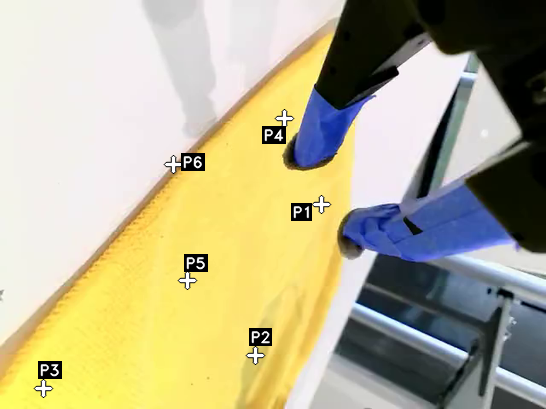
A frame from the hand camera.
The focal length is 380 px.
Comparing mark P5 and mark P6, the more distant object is mark P5.
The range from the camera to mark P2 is 26.9 centimetres.
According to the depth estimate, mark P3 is 12.8 centimetres from the camera.
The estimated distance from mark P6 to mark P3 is 8.9 centimetres.
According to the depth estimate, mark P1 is 29.3 centimetres from the camera.
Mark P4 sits 21.1 centimetres from the camera.
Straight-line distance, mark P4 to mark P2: 16.4 centimetres.
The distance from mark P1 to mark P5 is 14.3 centimetres.
